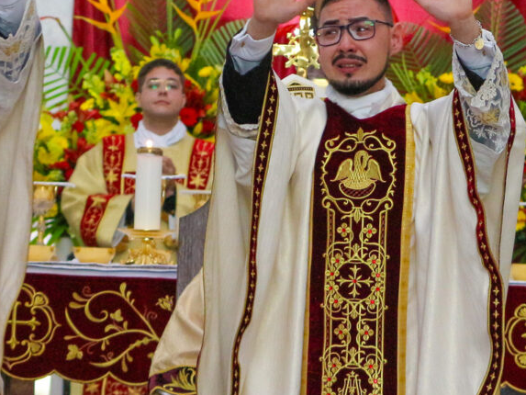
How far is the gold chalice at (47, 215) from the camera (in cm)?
604.7
